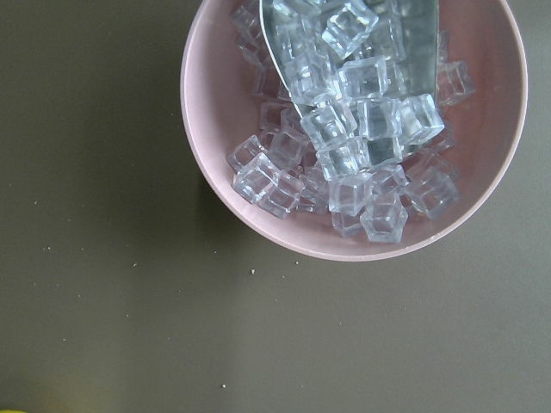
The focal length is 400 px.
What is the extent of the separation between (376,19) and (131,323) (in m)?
0.294

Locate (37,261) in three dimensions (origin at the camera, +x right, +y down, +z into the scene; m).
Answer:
(-0.201, 0.048, 0.334)

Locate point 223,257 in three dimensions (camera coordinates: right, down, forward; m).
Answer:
(-0.044, 0.044, 0.332)

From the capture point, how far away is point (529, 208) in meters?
0.326

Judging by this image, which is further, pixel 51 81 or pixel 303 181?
pixel 51 81

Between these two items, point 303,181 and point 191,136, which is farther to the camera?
point 303,181

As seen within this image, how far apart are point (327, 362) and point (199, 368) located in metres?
0.108

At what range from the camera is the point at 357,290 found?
13.02 inches

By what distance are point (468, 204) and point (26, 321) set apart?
1.163ft

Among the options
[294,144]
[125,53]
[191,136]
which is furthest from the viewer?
[125,53]

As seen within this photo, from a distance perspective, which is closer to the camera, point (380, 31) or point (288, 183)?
point (380, 31)

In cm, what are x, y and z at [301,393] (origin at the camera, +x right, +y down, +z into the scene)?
(2.1, 15.8, 33.4)

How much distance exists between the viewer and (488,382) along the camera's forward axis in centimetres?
33.0

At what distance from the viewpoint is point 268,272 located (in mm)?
332

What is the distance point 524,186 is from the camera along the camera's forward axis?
1.069 feet

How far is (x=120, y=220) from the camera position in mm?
333

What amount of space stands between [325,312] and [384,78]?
0.193 meters

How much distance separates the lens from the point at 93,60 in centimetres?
32.9

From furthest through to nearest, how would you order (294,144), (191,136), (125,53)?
1. (125,53)
2. (294,144)
3. (191,136)

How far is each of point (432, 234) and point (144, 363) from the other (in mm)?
255

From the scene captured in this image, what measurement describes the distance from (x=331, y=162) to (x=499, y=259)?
0.606ft

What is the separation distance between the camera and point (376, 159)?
25.3 cm

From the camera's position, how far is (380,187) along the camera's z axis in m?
0.252
